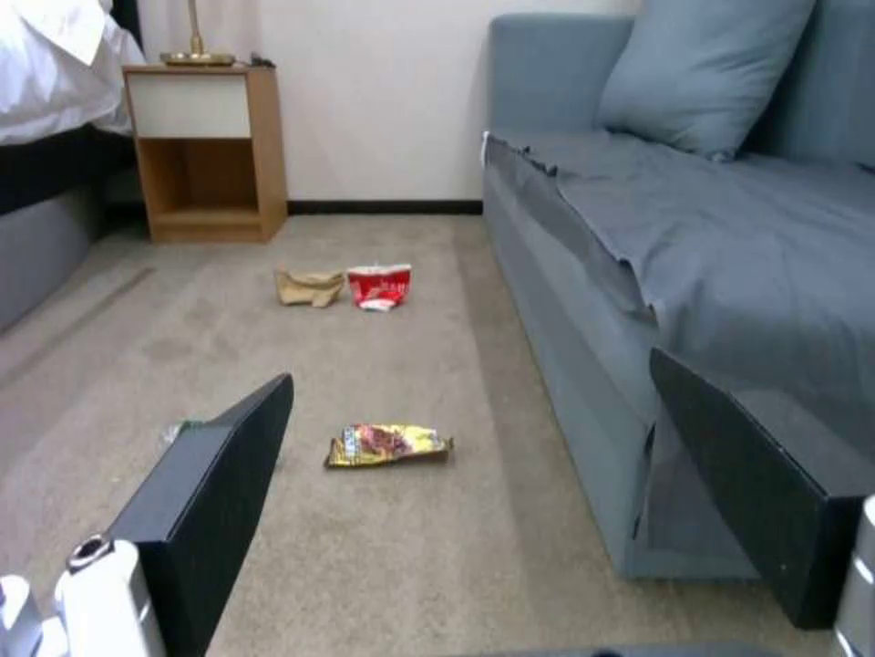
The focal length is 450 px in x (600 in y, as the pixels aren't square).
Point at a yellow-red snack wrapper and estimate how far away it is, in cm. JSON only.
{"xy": [387, 443], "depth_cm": 73.4}
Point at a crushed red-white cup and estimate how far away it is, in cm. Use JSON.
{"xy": [379, 285], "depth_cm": 117.3}
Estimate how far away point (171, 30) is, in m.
1.665
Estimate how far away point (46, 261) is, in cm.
121.2
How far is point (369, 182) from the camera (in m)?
1.862
